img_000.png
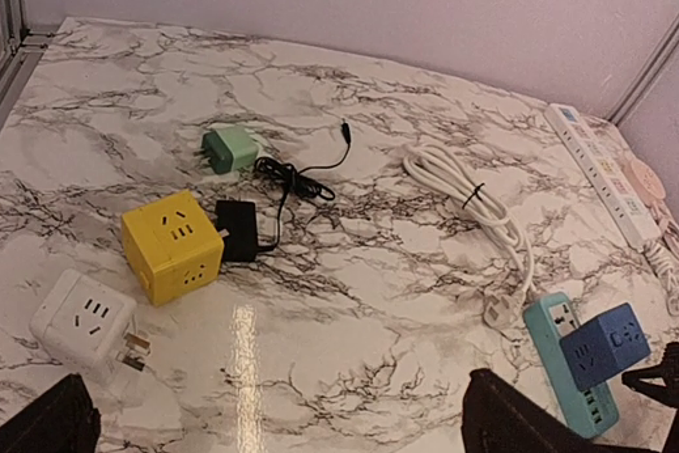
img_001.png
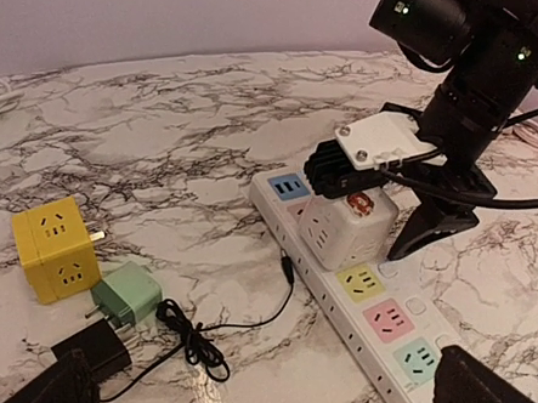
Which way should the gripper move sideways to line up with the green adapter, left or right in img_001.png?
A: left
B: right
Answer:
A
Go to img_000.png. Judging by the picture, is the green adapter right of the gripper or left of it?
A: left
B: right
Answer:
A
